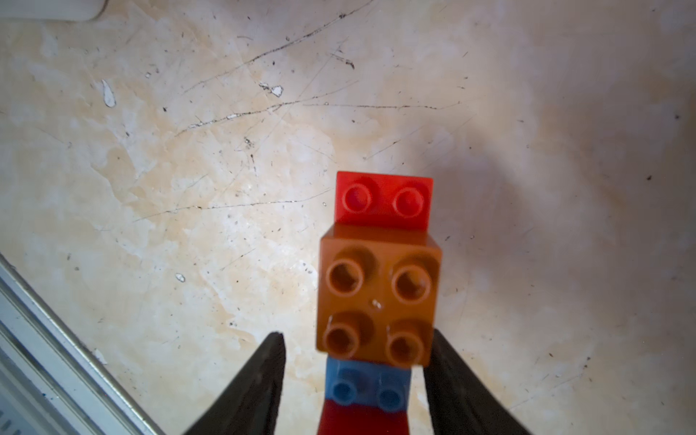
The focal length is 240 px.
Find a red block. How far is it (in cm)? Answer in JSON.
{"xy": [378, 200], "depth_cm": 8.0}
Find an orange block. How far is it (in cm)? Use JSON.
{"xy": [378, 265], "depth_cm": 6.9}
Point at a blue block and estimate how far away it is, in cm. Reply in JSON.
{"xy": [361, 382], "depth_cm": 7.9}
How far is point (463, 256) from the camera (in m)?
0.158
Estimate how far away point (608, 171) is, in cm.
14.3
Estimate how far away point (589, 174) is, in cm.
14.4
